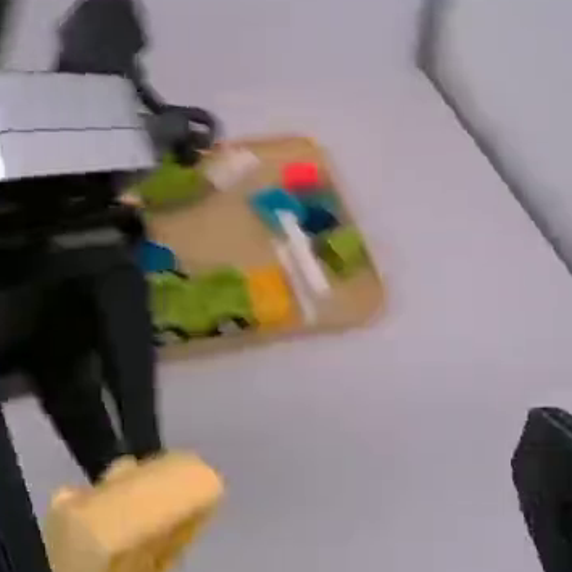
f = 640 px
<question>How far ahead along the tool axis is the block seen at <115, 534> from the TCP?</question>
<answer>1.7 cm</answer>
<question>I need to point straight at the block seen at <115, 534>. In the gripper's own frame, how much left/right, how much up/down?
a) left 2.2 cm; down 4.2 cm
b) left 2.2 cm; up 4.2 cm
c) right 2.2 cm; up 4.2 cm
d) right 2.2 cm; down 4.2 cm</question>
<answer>a</answer>
